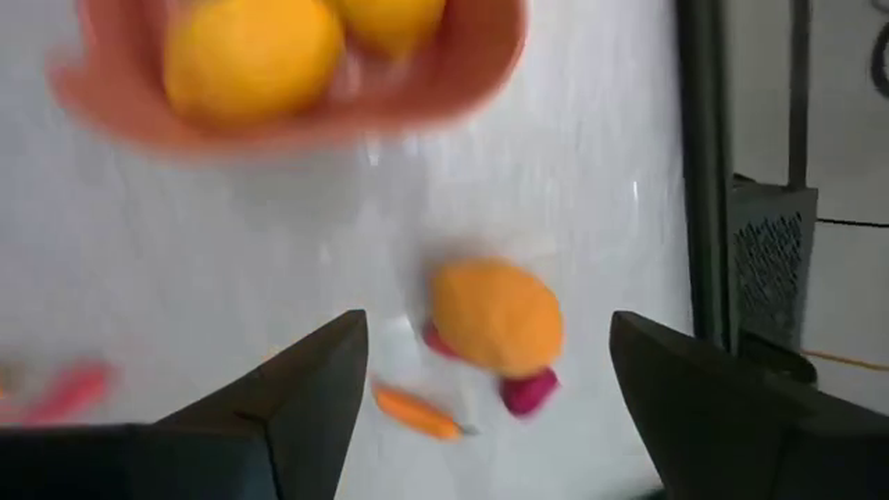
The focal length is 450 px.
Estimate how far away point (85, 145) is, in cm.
19.1
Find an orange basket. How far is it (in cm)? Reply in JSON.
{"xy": [106, 85], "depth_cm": 14.1}
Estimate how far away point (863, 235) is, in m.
1.580
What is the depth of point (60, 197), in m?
0.193
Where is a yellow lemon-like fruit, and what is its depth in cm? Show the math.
Pixel: (495, 304)
Edge pixels: (434, 318), (560, 318)
Size in the image = 560 − 434 = 126 px
True size ≈ 6.4 cm
Distance = focal length × true size / size in the image = 450 × 6.4 / 126 = 22.9 cm
